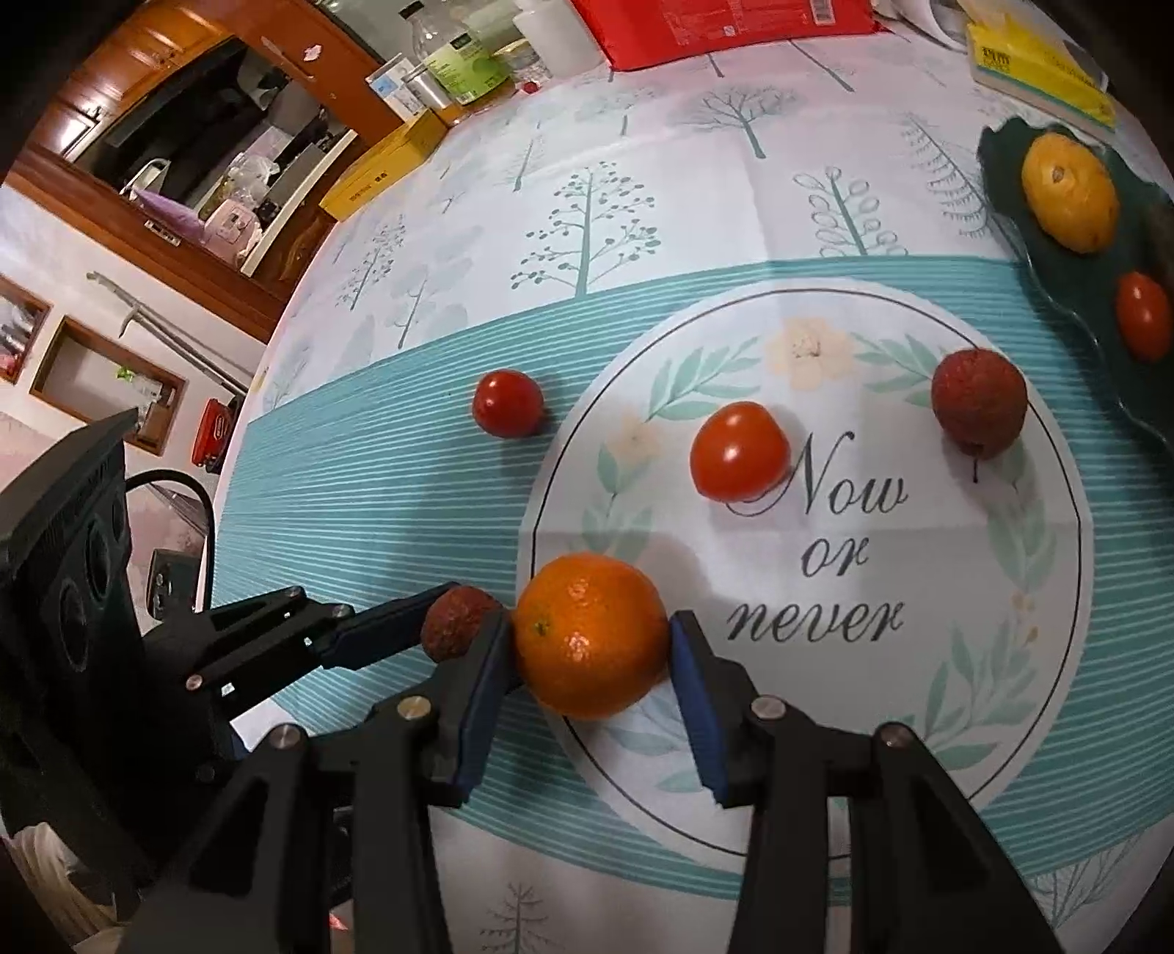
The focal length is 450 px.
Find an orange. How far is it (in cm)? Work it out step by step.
Location: (588, 621)
Edges: (515, 641), (668, 629)
Apparent size = sqrt((668 - 515)^2 + (641 - 629)^2) = 153 px
Actual size: about 3.9 cm
Depth = focal length * actual size / apparent size = 450 * 3.9 / 153 = 11.5 cm
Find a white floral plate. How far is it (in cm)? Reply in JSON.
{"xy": [886, 584], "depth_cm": 10.4}
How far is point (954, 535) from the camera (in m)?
0.10
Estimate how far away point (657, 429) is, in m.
0.15
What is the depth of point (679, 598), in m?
0.13
